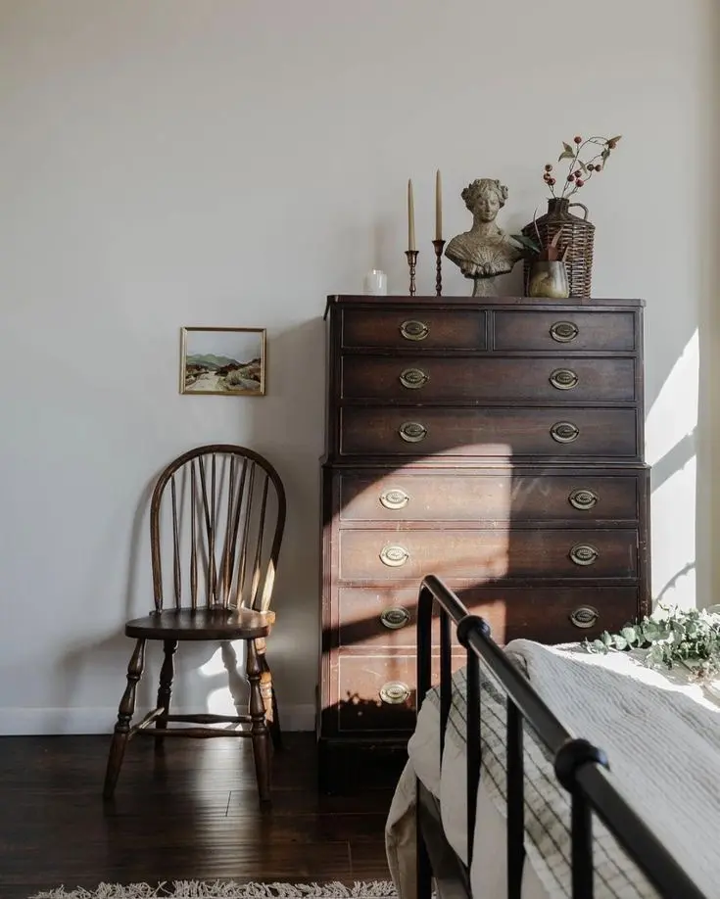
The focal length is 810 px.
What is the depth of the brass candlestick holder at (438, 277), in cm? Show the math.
Edges: (439, 238), (438, 297)
Real size ≈ 21.5 cm
Size in the image = sqrt((439 - 438)^2 + (297 - 238)^2) = 59 px
Distance = focal length * real size / size in the image = 810 * 21.5 / 59 = 295.2 cm
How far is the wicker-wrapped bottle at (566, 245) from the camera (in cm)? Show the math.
Edges: (569, 200), (569, 297)
Real size ≈ 34.6 cm
Size in the image = 297 - 200 = 97 px
Distance = focal length * real size / size in the image = 810 * 34.6 / 97 = 288.9 cm
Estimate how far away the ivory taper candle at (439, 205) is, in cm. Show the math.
Edges: (439, 170), (439, 241)
Real size ≈ 25.9 cm
Size in the image = 241 - 170 = 71 px
Distance = focal length * real size / size in the image = 810 * 25.9 / 71 = 295.5 cm
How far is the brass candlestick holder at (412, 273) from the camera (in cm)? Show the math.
Edges: (412, 249), (412, 296)
Real size ≈ 17.6 cm
Size in the image = 296 - 249 = 47 px
Distance = focal length * real size / size in the image = 810 * 17.6 / 47 = 303.3 cm
